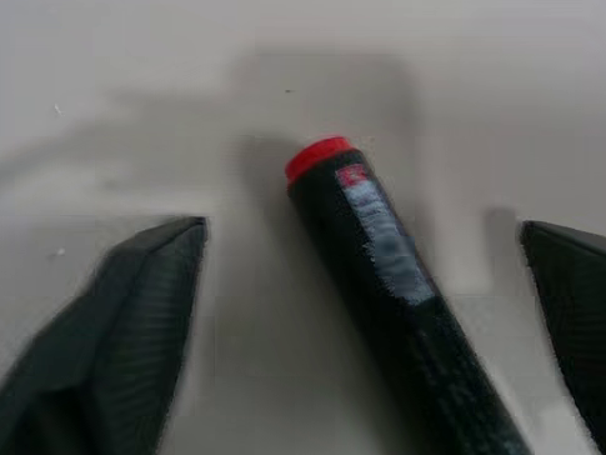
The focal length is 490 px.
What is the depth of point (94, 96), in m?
0.108
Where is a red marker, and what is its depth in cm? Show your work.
Position in the image: (402, 296)
Edges: (373, 353), (450, 310)
Span in the image = √((450 − 373)² + (353 − 310)²) = 88 px
Real span ≈ 1.7 cm
Depth = focal length × real span / span in the image = 490 × 1.7 / 88 = 9.5 cm
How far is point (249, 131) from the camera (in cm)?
11.5
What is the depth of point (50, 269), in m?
0.095
